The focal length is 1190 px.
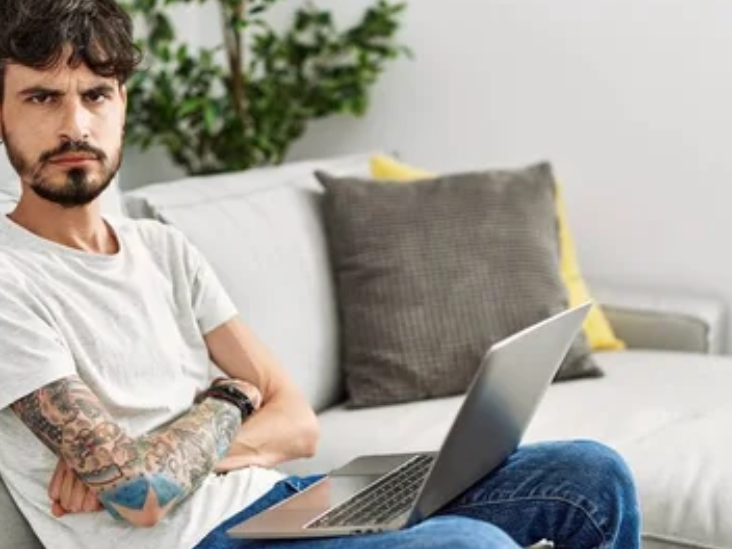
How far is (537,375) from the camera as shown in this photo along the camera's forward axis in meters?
1.49

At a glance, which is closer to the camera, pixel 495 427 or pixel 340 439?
pixel 495 427

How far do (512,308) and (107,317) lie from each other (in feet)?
3.29

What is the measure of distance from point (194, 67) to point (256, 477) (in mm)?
1533

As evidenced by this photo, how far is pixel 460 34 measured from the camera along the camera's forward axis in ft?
9.97

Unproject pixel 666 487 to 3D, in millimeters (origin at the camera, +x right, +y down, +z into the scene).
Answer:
(461, 327, 1817)

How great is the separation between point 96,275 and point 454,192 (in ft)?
3.37

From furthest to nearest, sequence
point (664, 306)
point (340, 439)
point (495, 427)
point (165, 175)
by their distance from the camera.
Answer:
1. point (165, 175)
2. point (664, 306)
3. point (340, 439)
4. point (495, 427)

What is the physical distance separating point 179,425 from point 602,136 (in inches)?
67.4

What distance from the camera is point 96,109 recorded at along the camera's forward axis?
5.04 feet

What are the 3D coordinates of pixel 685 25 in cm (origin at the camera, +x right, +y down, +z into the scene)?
(74, -58, 279)

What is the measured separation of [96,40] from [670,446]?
3.67 feet

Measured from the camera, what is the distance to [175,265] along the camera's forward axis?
170 cm

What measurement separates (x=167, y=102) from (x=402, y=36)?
0.66 m

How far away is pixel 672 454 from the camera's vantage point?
192 cm

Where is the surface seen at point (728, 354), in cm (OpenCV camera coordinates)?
(88, 19, 287)

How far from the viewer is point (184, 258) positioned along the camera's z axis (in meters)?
1.71

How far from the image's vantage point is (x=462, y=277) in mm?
2312

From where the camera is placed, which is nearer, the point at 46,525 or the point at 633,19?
the point at 46,525

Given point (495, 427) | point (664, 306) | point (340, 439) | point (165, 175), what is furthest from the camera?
point (165, 175)

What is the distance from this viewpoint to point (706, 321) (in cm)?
262

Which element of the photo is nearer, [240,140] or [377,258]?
[377,258]

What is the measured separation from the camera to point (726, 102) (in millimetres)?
2768
